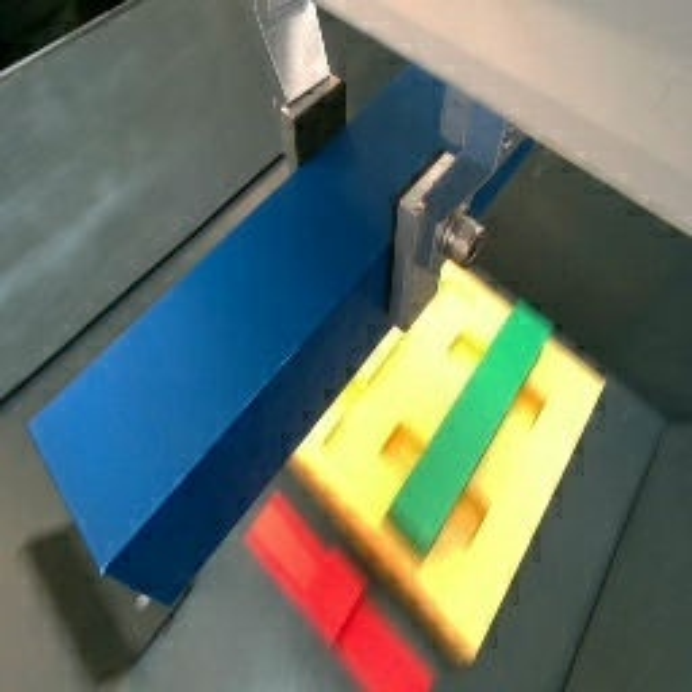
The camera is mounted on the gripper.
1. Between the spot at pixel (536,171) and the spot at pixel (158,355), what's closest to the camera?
the spot at pixel (158,355)
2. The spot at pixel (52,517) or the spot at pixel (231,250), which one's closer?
the spot at pixel (231,250)
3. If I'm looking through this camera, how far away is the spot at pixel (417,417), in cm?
about 38.8 centimetres
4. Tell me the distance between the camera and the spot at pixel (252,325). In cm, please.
about 11.9 centimetres
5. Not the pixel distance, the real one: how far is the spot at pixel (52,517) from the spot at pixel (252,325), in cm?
about 39.9 centimetres
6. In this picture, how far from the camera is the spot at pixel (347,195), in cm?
about 13.9 centimetres
